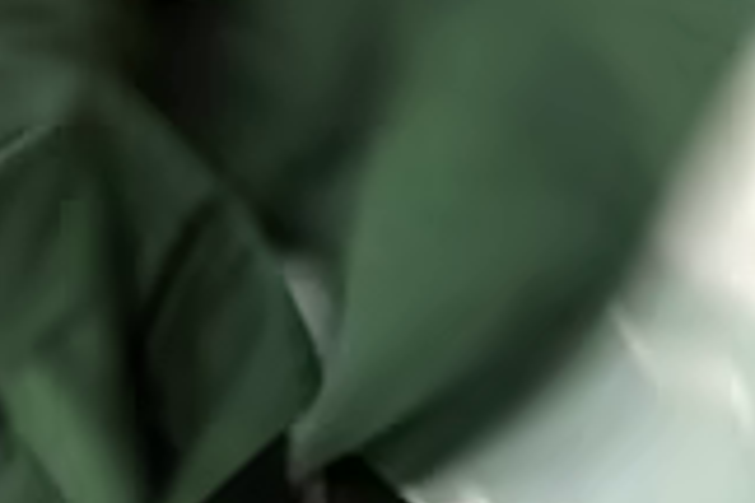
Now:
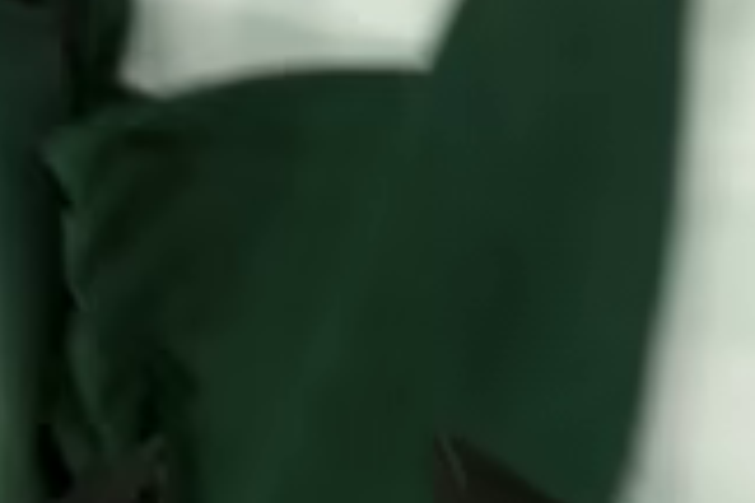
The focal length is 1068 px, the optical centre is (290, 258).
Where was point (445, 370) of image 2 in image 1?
out of view
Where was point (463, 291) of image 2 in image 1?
out of view
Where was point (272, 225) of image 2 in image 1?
out of view
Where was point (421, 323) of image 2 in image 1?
out of view
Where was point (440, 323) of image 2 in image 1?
out of view
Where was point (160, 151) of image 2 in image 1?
out of view
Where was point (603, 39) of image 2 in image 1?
out of view
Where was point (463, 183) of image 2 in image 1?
out of view
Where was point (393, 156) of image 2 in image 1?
out of view
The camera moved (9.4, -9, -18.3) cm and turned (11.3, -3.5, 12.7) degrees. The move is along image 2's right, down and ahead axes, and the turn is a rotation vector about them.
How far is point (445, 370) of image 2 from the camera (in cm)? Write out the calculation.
Same point in image 1: out of view, so can't triangulate
Depth by eye: about 31.8 cm
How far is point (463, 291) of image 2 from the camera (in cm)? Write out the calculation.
Same point in image 1: out of view, so can't triangulate
Depth by eye: about 31.2 cm
